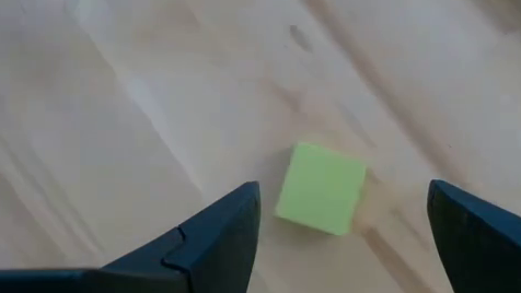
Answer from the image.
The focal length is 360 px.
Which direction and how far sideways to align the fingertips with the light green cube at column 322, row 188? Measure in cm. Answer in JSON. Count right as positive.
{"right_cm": -0.8}
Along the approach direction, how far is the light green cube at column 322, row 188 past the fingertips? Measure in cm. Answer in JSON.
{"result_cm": 2.7}
